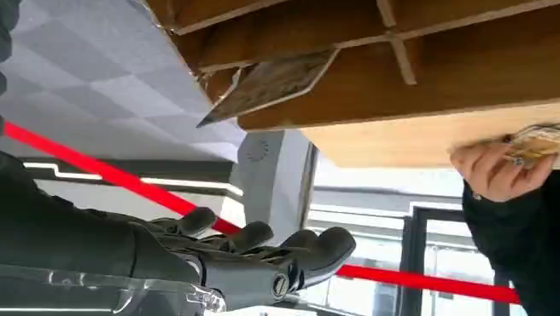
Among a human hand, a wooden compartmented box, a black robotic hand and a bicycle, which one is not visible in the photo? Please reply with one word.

Bicycle

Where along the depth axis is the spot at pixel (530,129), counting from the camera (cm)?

Approximately 42.0 cm.

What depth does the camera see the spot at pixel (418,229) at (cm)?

Approximately 346.8 cm.

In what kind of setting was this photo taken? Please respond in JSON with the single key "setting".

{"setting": "indoor room"}

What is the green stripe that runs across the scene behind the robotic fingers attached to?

The stripe behind the robotic fingers is red rather than green, and what it is attached to is not clear.

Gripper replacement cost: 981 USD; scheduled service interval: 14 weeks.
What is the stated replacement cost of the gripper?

The stated replacement cost of the gripper is 981 USD.

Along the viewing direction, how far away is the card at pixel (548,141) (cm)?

Approximately 43.0 cm.

